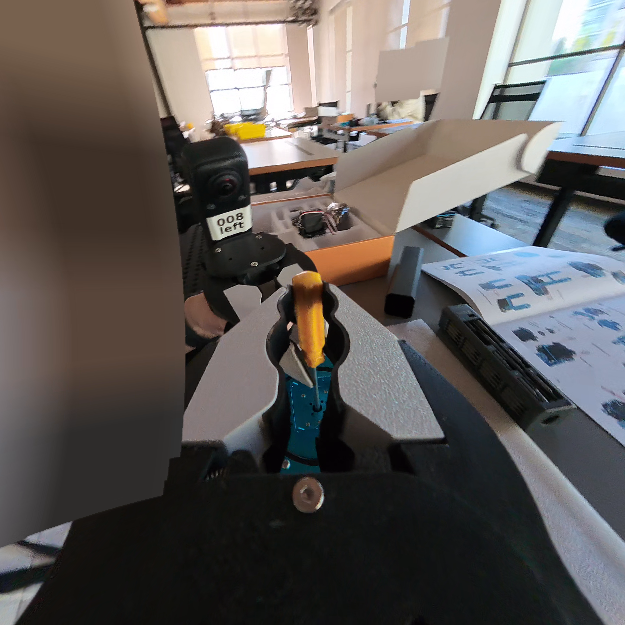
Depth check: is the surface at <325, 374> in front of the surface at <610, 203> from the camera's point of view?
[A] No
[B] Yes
[B] Yes
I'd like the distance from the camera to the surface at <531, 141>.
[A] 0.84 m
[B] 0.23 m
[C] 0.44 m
[C] 0.44 m
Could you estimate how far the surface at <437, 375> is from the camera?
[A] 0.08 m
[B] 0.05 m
[A] 0.08 m
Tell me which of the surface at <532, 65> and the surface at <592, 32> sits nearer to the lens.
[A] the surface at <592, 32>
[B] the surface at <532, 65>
[A] the surface at <592, 32>
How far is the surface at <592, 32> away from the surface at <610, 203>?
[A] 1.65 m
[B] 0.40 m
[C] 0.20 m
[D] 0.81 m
[A] 1.65 m
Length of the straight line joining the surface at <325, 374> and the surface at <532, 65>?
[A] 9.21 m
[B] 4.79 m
[B] 4.79 m
